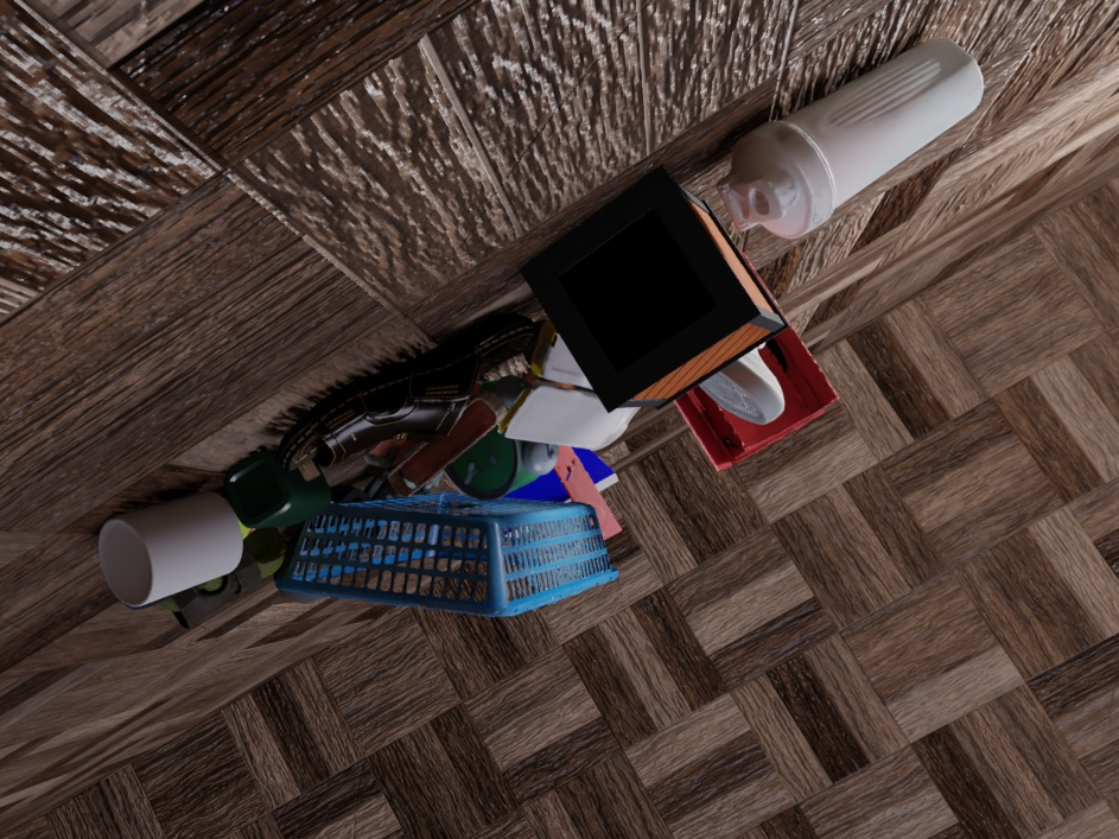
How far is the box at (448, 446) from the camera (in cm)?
112.6
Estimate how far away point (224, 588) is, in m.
1.09
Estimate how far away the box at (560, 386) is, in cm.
106.3
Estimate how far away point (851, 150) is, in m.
0.84
